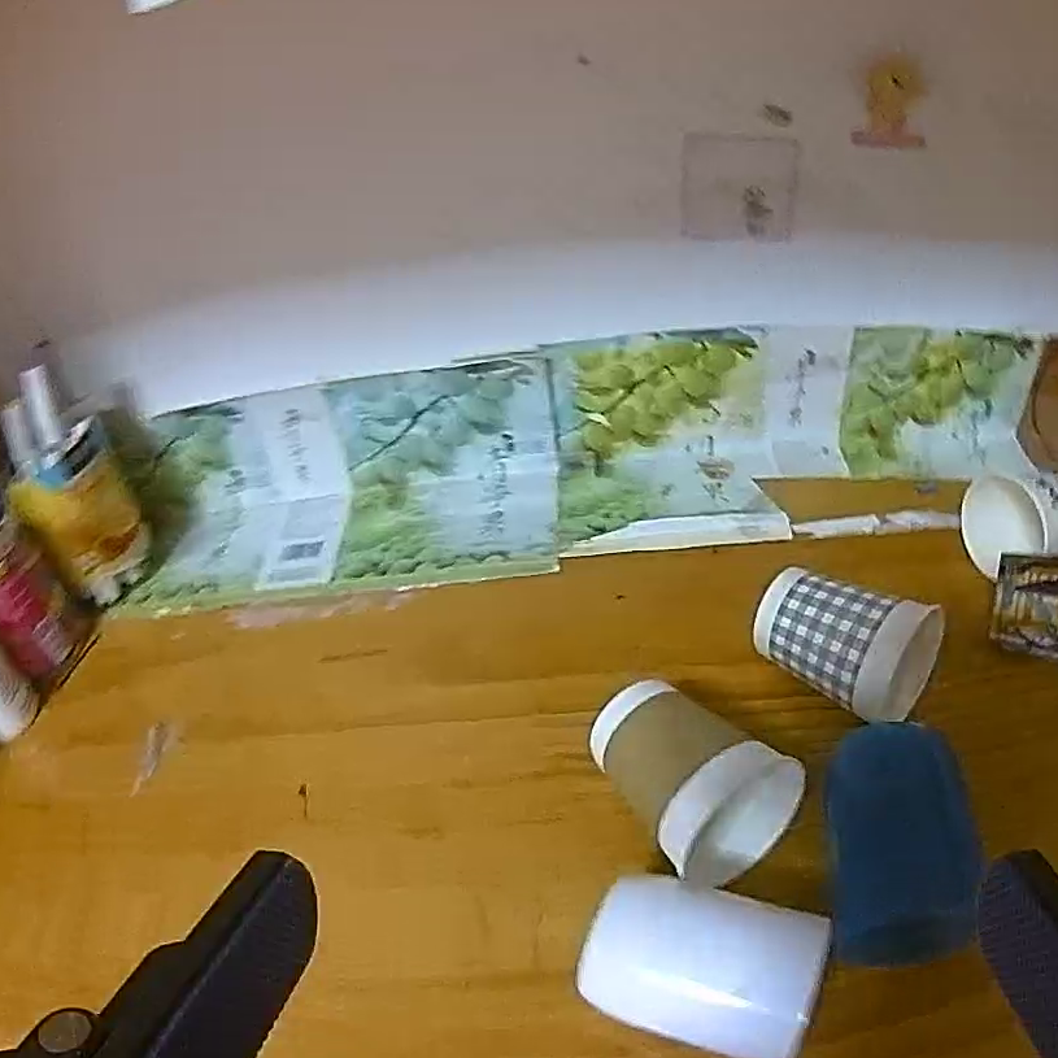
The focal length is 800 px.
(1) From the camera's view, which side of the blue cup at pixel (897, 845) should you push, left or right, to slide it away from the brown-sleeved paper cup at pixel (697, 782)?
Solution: left
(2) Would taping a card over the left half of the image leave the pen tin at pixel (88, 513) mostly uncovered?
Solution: no
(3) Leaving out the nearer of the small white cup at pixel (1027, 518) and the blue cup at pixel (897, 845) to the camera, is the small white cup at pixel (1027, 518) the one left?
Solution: yes
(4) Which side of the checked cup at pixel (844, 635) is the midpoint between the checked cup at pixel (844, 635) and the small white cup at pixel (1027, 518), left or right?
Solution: right
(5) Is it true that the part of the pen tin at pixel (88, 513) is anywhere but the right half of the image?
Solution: yes
